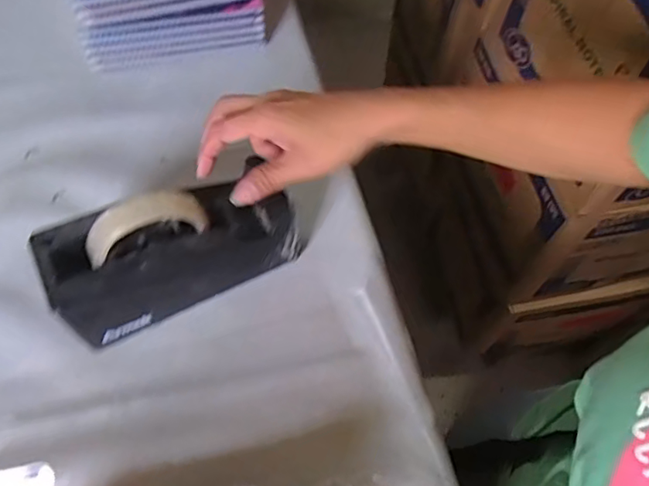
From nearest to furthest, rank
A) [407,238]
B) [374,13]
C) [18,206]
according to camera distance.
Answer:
[18,206] → [407,238] → [374,13]

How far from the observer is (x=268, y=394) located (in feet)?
1.504

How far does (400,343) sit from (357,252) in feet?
0.309

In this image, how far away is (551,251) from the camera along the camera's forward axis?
0.829m

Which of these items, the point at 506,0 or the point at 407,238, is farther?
the point at 407,238

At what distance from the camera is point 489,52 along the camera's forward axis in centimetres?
86.9

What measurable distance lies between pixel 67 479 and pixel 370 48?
1559 mm

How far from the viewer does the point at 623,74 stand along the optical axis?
59.9 centimetres

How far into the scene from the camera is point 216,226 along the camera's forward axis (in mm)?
448

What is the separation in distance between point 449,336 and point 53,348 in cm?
105.1

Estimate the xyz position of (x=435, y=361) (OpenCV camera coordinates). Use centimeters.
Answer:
(27.7, 29.6, 137.1)

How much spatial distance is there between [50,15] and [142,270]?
435 mm

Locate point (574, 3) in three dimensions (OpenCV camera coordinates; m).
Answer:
(0.295, -0.283, 0.652)

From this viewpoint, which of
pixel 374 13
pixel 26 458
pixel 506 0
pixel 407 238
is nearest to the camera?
pixel 26 458

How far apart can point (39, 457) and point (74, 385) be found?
5.8 cm

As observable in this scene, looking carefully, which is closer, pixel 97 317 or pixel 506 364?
pixel 97 317

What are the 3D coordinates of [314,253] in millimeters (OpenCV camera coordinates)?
(-9, 9, 510)

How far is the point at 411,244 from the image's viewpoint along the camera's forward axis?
131.7 cm

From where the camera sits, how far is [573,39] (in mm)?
668

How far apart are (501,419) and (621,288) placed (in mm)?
431

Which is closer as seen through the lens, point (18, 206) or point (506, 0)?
point (18, 206)

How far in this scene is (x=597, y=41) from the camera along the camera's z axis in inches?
24.59

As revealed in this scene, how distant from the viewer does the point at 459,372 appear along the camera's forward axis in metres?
1.359
